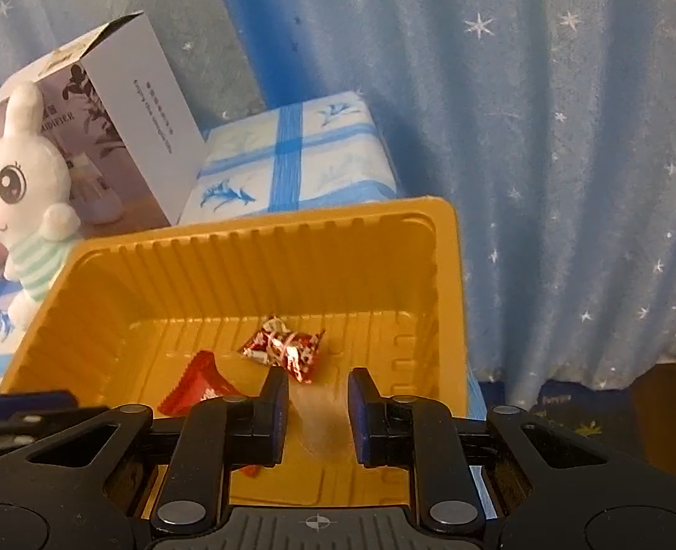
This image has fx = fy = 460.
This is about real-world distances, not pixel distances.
How far is the spot at x=201, y=306 from the spot at x=157, y=257?
About 4.6cm.
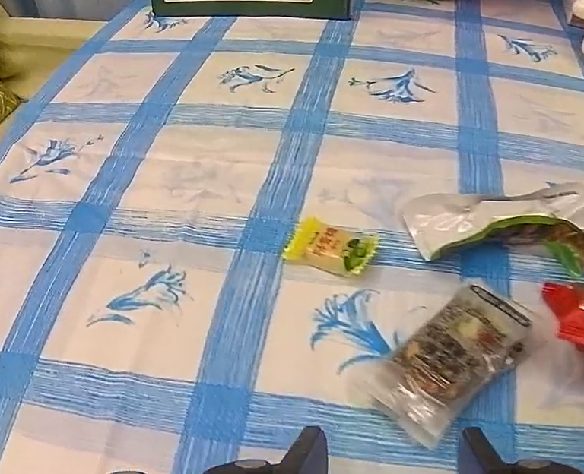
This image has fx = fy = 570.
How far is the spot at x=299, y=173 from the spot at x=117, y=3?
About 95.3cm.
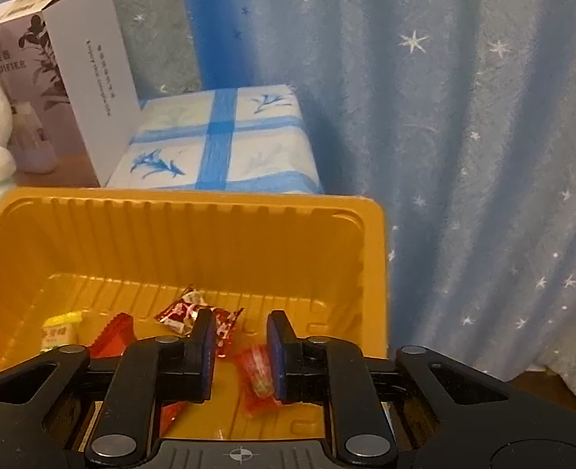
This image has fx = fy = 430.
How far is the spot at x=271, y=426 from the spot at x=250, y=52?
About 45.5cm.
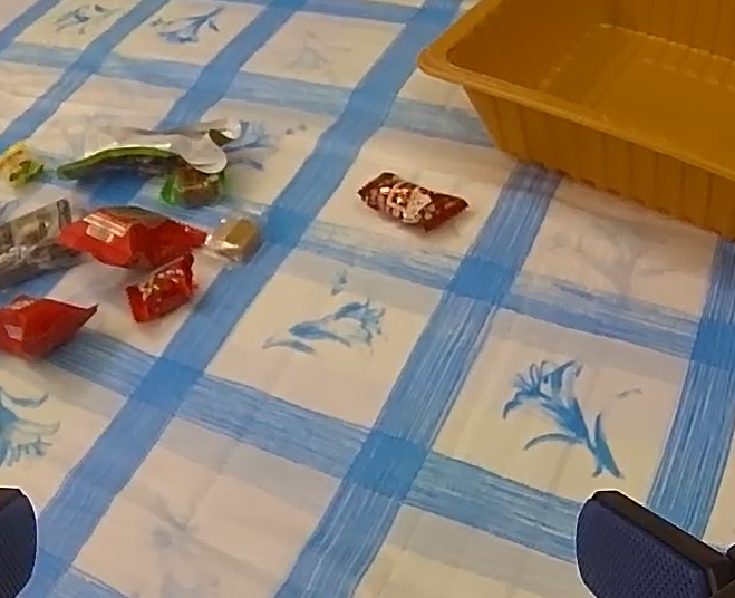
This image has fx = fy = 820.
How far is the spot at x=426, y=318 from the spot at x=522, y=192?
About 10.1cm.
